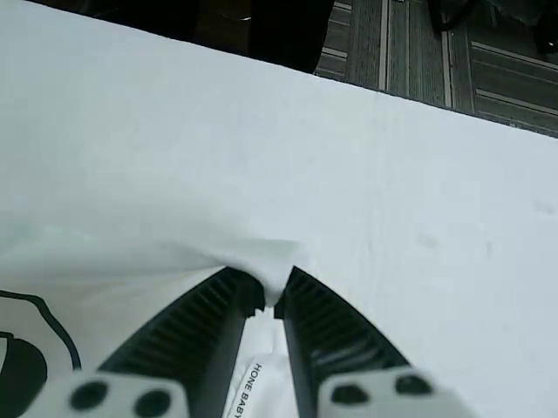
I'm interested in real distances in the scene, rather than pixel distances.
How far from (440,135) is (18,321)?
0.298 m

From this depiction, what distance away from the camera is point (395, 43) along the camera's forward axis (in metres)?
1.442

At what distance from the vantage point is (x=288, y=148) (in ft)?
0.908

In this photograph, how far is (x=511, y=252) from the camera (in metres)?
0.269

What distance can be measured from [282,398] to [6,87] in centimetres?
26.4

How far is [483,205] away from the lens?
281mm

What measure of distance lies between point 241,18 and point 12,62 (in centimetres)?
114.8

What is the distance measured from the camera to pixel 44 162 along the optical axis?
244 millimetres

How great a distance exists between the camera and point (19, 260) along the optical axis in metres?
0.218

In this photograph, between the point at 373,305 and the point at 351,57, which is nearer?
the point at 373,305

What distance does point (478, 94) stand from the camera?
1.390 m

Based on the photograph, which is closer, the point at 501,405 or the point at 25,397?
the point at 25,397

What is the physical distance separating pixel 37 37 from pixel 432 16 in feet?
5.131

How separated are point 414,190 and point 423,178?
0.043ft

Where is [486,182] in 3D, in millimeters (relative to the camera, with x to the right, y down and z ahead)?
(146, -20, 290)

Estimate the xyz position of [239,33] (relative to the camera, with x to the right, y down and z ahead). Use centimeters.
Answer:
(-15.8, -57.1, 128.0)

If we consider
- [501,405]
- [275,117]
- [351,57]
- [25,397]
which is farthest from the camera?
[351,57]

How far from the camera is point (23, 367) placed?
0.643ft

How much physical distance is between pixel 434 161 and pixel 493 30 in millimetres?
1586

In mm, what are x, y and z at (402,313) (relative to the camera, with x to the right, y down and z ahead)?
(70, 63, 240)

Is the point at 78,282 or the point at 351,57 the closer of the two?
the point at 78,282

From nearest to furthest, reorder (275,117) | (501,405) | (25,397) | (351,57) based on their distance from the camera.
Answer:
1. (25,397)
2. (501,405)
3. (275,117)
4. (351,57)

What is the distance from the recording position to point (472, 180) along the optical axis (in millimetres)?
288
